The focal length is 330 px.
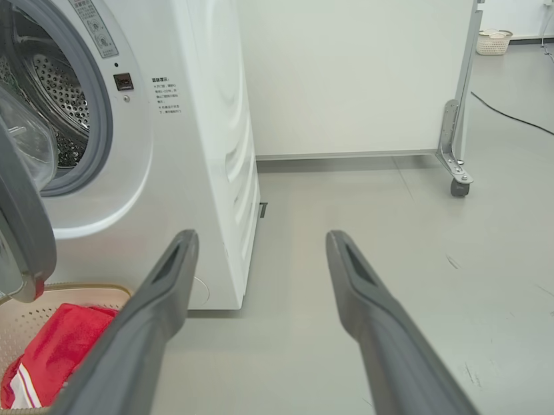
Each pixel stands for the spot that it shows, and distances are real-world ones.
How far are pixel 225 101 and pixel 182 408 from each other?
538mm

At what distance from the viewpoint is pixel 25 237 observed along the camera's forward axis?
11.16 inches

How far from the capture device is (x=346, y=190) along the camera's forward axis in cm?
108.1

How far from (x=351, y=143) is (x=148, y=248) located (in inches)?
31.28

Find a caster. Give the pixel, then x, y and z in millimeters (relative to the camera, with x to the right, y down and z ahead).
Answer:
[458, 187], at (502, -54, 957)

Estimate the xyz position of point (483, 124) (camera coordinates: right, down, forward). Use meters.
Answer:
(0.820, -0.329, 1.394)

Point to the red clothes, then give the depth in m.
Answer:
[55,356], 0.473 m

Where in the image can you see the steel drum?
(49, 84)

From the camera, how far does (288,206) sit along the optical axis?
3.378 feet

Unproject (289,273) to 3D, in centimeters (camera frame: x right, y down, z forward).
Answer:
(2.7, 15.4, 75.7)

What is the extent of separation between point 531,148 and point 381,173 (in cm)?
49.8

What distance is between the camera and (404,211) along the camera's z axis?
0.930 metres

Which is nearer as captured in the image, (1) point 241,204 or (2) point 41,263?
(2) point 41,263

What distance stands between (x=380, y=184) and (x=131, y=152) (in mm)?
815

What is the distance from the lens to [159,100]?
0.433 m

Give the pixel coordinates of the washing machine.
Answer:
(209, 104)

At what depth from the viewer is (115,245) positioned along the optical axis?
1.808 feet

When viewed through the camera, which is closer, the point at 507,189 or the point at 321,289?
the point at 321,289

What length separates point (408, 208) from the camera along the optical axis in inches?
37.24

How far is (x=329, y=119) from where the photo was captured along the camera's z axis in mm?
1097
